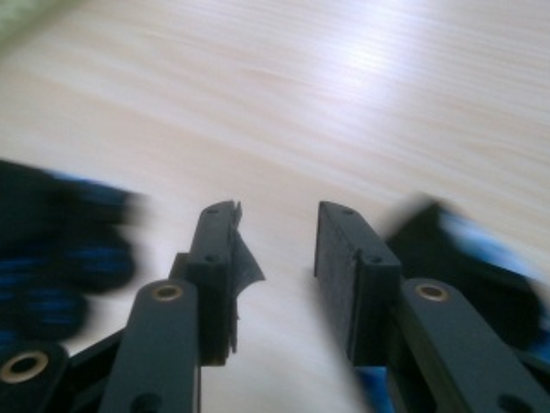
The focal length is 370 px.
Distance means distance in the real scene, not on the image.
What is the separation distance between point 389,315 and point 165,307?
0.043 m

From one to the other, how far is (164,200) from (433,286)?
143 millimetres

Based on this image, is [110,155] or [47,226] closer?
[47,226]

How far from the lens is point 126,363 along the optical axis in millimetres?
51

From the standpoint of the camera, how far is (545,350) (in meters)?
0.141

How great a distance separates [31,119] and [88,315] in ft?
0.444

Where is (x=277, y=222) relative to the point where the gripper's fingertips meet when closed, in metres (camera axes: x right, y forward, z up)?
(0.002, 0.072, -0.002)

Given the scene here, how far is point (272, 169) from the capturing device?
203 millimetres

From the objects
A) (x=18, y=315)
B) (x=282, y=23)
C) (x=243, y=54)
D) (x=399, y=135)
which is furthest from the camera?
(x=282, y=23)

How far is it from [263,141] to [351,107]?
0.204ft

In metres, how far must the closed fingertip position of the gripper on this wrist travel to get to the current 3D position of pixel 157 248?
0.081

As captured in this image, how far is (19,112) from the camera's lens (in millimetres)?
214

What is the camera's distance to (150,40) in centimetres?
26.4

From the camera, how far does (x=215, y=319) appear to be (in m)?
0.072

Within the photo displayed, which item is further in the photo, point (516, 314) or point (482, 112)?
point (482, 112)

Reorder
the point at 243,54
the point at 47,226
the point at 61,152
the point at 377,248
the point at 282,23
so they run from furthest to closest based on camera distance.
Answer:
the point at 282,23 > the point at 243,54 > the point at 61,152 > the point at 47,226 > the point at 377,248

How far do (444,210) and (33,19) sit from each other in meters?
0.305

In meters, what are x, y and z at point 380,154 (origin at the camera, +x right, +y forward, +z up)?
(0.058, 0.215, 0.029)

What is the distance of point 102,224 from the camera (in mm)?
171

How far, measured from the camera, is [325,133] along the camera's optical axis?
221 millimetres

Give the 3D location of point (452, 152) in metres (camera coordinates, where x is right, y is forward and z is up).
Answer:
(0.099, 0.220, 0.031)

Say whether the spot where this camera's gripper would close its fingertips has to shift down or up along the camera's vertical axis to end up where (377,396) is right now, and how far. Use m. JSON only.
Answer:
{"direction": "down", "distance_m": 0.064}

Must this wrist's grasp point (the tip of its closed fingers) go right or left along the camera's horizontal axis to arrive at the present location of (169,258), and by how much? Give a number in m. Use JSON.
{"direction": "left", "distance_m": 0.047}

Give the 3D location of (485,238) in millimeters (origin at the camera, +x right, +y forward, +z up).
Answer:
(100, 187, -15)

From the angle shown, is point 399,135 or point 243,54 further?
point 243,54

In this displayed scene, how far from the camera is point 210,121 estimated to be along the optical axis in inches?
8.68
